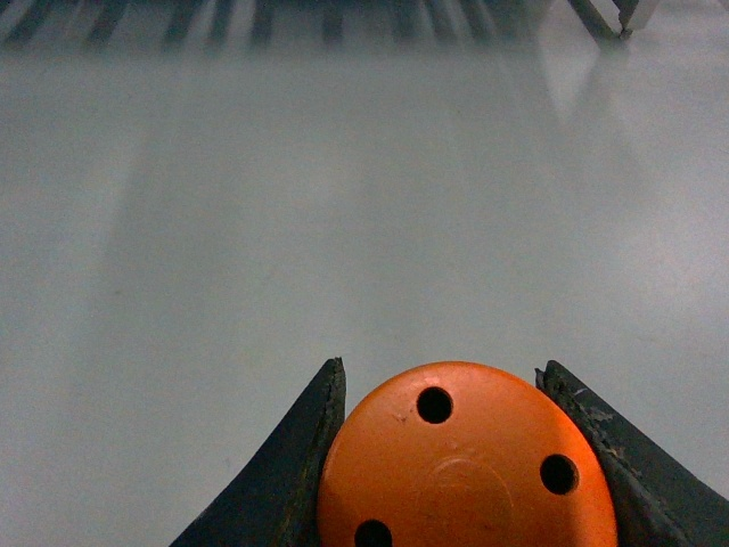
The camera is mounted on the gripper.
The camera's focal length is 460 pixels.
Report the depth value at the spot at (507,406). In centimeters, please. Roughly 7.3 centimeters from the viewpoint.
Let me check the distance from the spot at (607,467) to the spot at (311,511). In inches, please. It comes to 1.9 inches.
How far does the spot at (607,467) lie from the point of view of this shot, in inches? Roughly 2.9 inches.
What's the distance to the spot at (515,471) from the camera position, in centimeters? 6.8 centimeters from the camera.
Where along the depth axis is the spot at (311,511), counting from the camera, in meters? Estimated at 0.076 meters.
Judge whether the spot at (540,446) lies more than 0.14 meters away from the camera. no
